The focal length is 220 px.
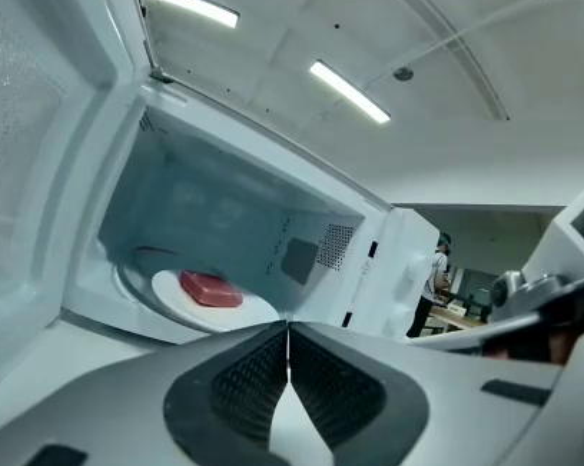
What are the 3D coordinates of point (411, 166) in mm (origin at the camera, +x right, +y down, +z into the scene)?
(1984, -1072, 3205)

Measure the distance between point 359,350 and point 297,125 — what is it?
5355 millimetres

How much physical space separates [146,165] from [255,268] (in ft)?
0.975

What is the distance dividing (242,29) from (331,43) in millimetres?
1438

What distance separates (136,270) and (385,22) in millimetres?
3258

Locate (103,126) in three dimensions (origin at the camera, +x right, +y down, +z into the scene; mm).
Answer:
(-136, -74, 113)

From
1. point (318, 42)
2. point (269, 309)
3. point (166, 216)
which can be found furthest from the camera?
point (318, 42)

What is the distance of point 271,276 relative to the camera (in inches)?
17.57

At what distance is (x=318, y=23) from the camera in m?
2.119

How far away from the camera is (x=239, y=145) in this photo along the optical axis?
7.50 inches

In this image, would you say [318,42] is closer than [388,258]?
No

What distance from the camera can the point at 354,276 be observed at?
0.909 ft

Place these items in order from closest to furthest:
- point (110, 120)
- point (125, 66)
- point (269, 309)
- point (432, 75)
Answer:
point (125, 66) → point (110, 120) → point (269, 309) → point (432, 75)

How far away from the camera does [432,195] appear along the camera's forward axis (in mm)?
2734

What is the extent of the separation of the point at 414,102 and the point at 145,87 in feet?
12.597

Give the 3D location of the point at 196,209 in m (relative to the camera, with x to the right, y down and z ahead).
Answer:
(-0.190, -0.045, 0.407)

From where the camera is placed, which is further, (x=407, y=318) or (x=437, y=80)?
(x=437, y=80)

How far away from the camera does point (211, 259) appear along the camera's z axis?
1.410 ft

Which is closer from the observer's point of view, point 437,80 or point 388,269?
point 388,269

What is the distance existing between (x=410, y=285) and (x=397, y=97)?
3704mm

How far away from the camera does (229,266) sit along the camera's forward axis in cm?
44.7

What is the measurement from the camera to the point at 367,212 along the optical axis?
27.2cm

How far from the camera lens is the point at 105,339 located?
0.523 feet
